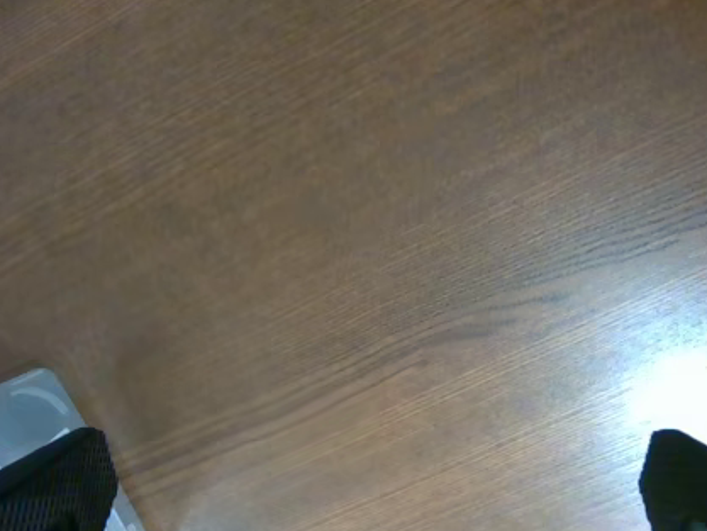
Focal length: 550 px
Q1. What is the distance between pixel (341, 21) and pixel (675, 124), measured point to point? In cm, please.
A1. 20.8 cm

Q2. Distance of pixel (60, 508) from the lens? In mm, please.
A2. 82 mm

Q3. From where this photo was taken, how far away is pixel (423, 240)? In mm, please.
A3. 340 mm

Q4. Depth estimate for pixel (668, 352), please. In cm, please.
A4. 34.1 cm

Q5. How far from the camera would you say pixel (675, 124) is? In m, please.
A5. 0.318 m

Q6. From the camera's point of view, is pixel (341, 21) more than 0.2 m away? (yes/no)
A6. yes

